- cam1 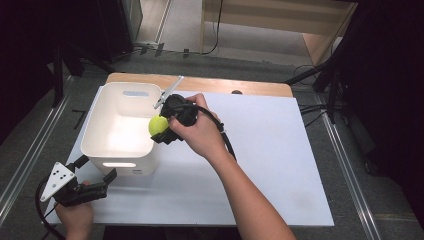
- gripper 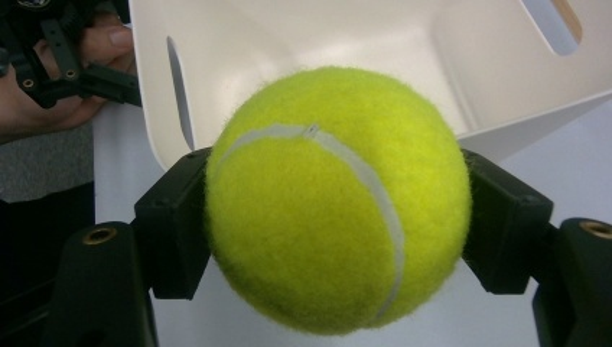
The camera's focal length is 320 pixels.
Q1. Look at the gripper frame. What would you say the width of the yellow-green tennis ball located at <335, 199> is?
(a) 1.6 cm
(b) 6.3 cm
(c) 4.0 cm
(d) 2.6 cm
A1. (b)

